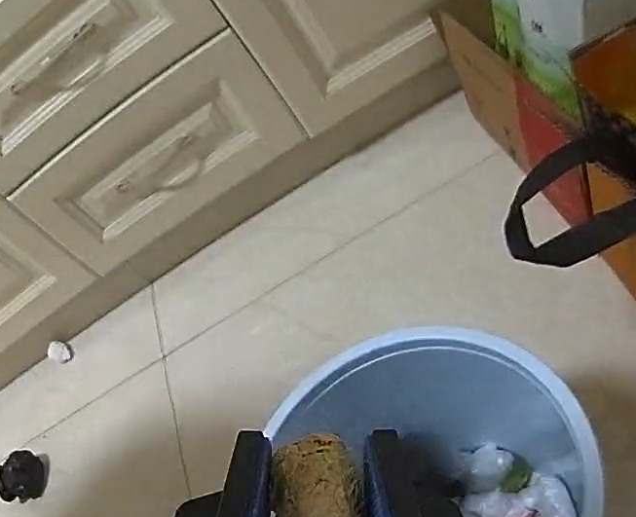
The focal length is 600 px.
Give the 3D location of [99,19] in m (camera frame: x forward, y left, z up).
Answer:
(0.646, 0.258, 0.288)

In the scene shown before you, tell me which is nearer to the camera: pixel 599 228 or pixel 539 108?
pixel 599 228

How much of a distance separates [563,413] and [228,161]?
2.075ft

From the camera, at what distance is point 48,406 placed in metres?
0.931

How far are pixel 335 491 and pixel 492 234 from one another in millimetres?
673

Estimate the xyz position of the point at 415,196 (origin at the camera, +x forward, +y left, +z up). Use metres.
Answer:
(0.826, -0.135, 0.087)

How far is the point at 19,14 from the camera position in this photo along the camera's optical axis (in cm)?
60.3

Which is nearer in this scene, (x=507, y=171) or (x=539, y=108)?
(x=539, y=108)

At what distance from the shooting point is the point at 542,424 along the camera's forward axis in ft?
1.324

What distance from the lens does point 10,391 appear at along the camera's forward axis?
1.009 metres

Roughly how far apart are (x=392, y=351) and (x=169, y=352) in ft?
1.760

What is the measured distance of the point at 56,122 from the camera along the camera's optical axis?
0.715 meters

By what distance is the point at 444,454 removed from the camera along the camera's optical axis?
1.703 feet

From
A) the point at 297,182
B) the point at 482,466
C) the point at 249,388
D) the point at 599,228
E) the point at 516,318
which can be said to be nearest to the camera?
the point at 599,228

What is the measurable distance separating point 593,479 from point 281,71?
0.642 metres

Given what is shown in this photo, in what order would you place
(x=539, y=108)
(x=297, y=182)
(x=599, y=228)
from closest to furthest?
(x=599, y=228)
(x=539, y=108)
(x=297, y=182)

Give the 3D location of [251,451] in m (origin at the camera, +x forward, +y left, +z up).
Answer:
(0.105, 0.012, -0.035)

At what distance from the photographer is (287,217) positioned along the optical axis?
0.916m

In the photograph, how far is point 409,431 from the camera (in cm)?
49.1

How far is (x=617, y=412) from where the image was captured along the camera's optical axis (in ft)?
1.782

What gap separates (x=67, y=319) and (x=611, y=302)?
82.7 centimetres

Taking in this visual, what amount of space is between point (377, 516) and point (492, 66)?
0.644 m

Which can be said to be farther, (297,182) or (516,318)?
(297,182)
